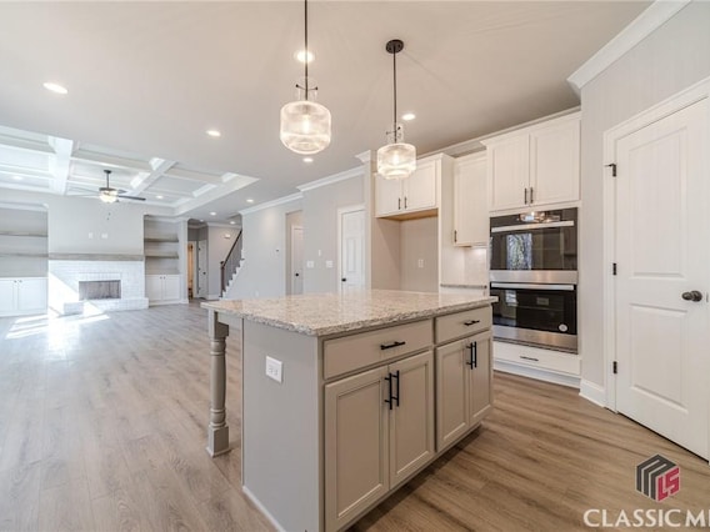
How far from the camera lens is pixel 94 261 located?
824cm

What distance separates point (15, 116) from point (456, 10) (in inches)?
172

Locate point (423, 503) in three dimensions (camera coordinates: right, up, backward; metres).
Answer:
(0.33, -1.16, -1.60)

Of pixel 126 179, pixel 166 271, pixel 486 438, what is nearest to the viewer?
pixel 486 438

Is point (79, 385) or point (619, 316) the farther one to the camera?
point (79, 385)

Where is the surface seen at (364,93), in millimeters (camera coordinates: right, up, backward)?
(76, 1603, -3022)

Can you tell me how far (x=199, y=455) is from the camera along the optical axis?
1.97 m

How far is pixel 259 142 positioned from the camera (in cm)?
417

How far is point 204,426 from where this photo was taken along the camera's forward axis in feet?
7.64

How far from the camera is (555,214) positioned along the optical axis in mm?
3179

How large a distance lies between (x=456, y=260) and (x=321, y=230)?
263cm

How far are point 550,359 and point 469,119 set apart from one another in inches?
103

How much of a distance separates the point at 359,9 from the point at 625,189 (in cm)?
230

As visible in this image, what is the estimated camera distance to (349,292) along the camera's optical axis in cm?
259

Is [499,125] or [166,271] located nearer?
[499,125]

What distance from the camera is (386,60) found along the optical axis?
2550 mm

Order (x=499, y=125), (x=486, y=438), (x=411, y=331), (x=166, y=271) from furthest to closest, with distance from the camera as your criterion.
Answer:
(x=166, y=271), (x=499, y=125), (x=486, y=438), (x=411, y=331)

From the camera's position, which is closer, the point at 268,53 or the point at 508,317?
the point at 268,53

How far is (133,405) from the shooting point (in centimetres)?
266

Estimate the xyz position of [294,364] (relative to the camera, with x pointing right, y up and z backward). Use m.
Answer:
(-0.25, -0.40, -1.31)

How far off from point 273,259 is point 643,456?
276 inches

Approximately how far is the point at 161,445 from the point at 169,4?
2781 mm

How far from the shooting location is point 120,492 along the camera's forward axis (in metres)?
1.61
